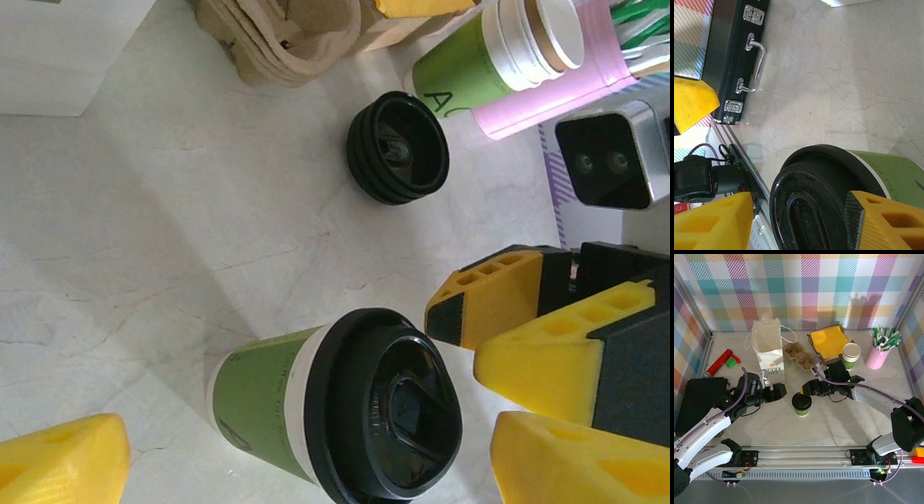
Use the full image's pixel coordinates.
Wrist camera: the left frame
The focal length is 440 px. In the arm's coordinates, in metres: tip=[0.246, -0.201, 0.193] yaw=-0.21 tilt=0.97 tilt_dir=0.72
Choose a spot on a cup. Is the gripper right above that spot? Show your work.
Cup: pixel (277, 403)
Going straight down, the gripper lands at: (80, 412)
Offset right in the picture: about 0.057 m
Offset up in the picture: about 0.004 m
Picture right, in the arm's axes = (cos(yaw), sin(yaw)) = (cos(-0.21), sin(-0.21)) = (0.978, -0.208)
Picture up, in the arm's axes = (-sin(yaw), cos(yaw)) = (0.208, 0.978)
Move = offset right * picture right + offset up * picture up = 0.057 * (0.978, -0.208) + 0.004 * (0.208, 0.978) = (0.057, -0.008) m
Goal = tip + move = (0.246, -0.201) + (0.057, -0.008) = (0.303, -0.209) m
Length of the move = sqrt(0.057^2 + (-0.008)^2) = 0.058 m
Lined up (within 0.02 m)? 0.058 >= 0.02, so no
